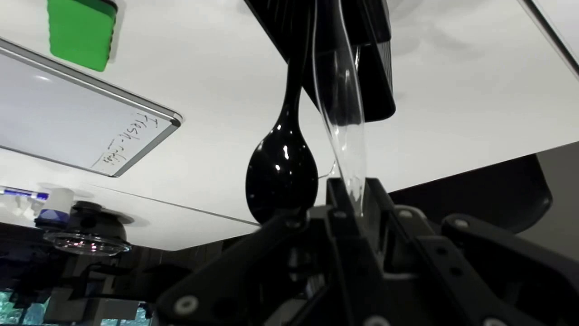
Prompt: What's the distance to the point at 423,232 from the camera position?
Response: 5 inches.

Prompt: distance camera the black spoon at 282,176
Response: 9 inches.

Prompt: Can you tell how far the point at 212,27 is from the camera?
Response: 14 inches.

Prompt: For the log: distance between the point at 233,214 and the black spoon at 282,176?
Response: 32 inches.

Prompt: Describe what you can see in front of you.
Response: A shiny black spoon and a clear plastic piece are near your black gripper, with a white surface behind them. A green object and a small whiteboard with handwriting on it are on the left. A dark, cluttered background is visible at the lower left.

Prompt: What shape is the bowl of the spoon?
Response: Oval

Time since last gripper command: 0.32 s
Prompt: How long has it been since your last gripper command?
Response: It has been 0.32 s since my last gripper command.

